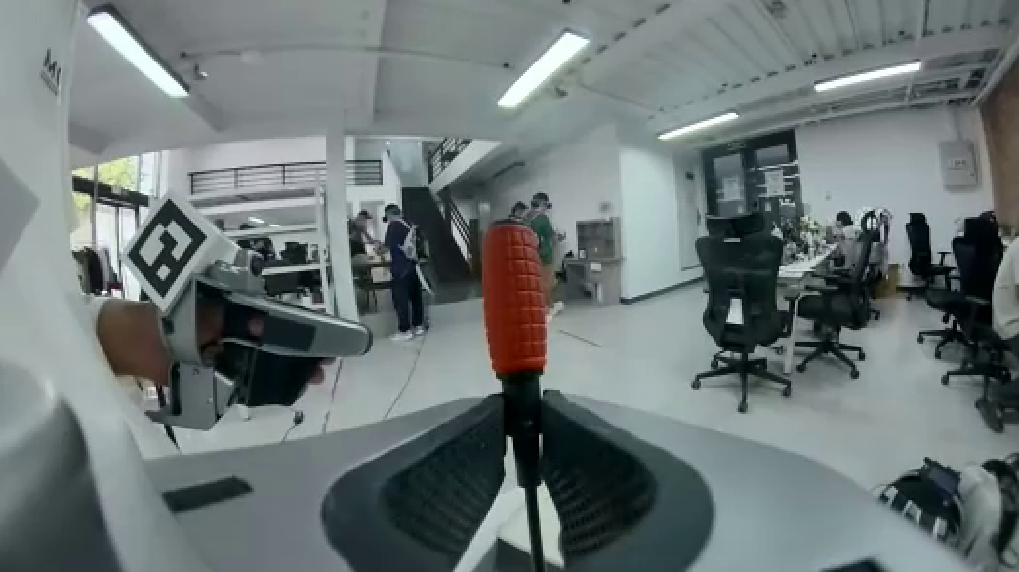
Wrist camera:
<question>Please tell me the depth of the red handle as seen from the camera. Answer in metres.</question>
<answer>I'd say 0.115 metres.</answer>
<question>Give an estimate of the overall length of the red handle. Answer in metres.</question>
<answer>It's about 0.059 metres long.</answer>
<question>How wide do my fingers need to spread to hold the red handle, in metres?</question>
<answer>Maybe 0.022 metres.</answer>
